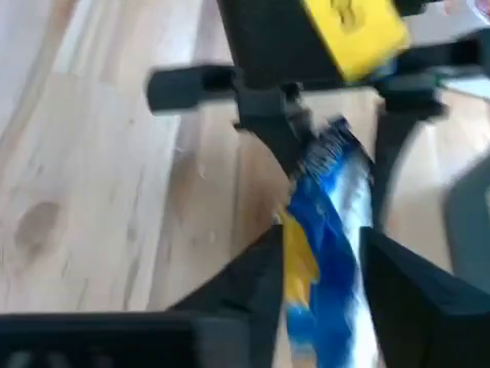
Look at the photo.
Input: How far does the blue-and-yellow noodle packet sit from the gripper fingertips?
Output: 1.2cm
